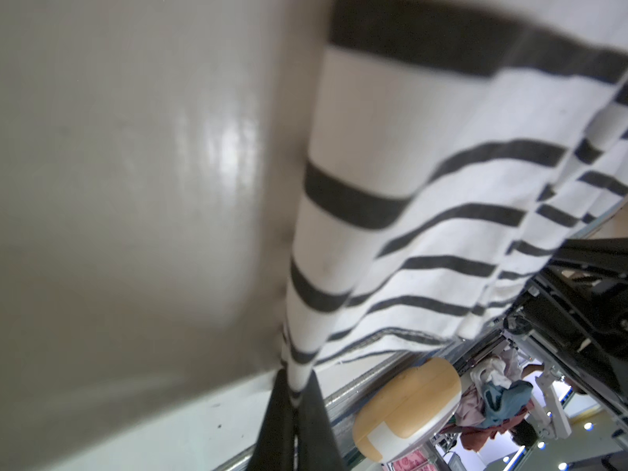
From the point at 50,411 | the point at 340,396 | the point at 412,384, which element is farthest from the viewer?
the point at 412,384

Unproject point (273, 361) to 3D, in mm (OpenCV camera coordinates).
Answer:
(-16, 44, 98)

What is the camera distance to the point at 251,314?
7.2 centimetres

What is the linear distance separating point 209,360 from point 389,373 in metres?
0.202

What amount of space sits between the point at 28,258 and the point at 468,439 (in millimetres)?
914

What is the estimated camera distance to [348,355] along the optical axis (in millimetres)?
112

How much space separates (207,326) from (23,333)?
1.29 inches

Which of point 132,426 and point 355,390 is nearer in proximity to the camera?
point 132,426

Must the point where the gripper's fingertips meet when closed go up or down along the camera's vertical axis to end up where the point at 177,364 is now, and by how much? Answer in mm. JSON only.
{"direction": "up", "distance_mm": 19}

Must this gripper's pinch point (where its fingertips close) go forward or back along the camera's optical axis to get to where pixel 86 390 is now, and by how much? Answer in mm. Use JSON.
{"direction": "back", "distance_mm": 39}

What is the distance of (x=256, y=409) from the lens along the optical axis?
122 mm

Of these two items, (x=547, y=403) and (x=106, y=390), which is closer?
(x=106, y=390)

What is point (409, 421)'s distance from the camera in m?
0.207

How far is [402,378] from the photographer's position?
0.224 meters

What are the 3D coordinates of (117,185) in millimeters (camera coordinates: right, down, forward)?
(-27, -6, 34)

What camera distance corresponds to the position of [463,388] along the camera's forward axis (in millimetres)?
680

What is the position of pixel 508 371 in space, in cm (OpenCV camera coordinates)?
(48.0, 31.5, 68.6)

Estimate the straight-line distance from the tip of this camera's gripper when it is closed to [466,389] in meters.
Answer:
0.761

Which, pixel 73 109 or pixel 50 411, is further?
pixel 50 411

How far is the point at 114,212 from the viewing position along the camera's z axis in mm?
36

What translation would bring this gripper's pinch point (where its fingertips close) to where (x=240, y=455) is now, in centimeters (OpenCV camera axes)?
(-3.7, 7.2, 5.9)

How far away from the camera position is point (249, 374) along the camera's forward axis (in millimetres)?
94

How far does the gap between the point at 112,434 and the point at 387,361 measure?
0.180 metres

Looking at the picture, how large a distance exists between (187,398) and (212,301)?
43 mm

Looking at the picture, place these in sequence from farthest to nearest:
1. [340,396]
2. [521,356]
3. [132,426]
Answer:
[521,356], [340,396], [132,426]

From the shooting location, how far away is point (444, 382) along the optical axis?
22.7 cm

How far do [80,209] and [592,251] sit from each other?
0.248 meters
